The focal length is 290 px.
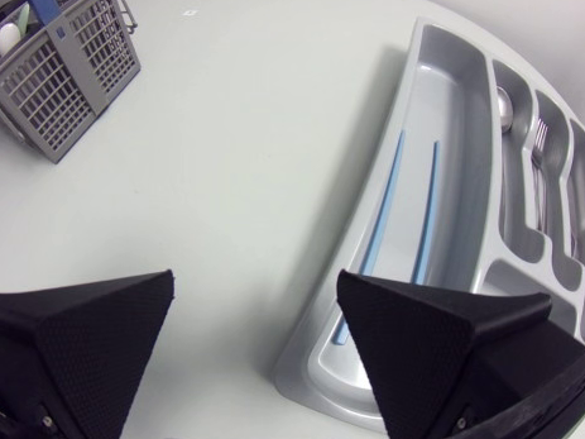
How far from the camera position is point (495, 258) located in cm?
14.5

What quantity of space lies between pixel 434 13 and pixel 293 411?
57.2 cm

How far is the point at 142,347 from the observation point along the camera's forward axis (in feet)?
0.256

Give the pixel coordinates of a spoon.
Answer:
(504, 111)

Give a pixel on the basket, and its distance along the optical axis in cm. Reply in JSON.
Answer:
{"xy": [56, 67], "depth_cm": 15.2}

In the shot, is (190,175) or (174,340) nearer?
(174,340)

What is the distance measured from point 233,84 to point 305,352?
9.18 inches

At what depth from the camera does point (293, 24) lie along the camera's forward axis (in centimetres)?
29.8

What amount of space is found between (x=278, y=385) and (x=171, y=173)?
166mm

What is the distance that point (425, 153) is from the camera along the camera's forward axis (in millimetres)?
226

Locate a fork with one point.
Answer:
(537, 167)

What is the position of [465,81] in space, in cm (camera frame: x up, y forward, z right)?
(15.0, 25.6, 20.2)

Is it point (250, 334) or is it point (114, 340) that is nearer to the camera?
point (114, 340)

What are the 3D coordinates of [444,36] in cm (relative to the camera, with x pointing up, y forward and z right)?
(19.2, 23.3, 17.2)

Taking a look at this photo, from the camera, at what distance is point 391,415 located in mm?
68

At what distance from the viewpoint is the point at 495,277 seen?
0.157m

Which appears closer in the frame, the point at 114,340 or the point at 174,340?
the point at 114,340

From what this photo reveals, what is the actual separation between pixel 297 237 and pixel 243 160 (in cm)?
7.3

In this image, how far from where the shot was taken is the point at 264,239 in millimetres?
189

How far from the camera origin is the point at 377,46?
0.949ft
